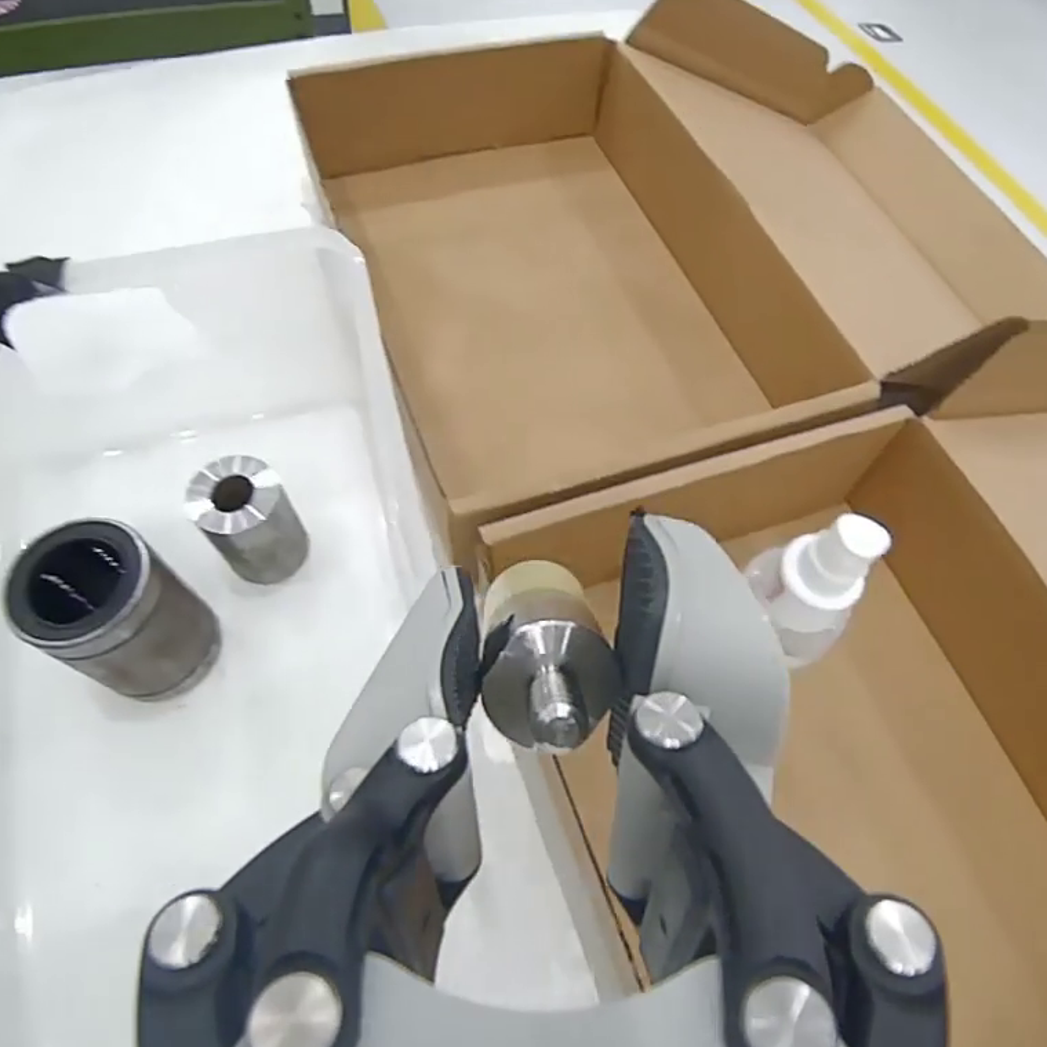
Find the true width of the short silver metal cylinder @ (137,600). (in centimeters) It measures about 5.2cm.
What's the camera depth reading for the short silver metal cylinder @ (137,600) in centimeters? It's roughly 22.7cm from the lens.
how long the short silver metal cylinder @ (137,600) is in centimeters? About 8.0cm.
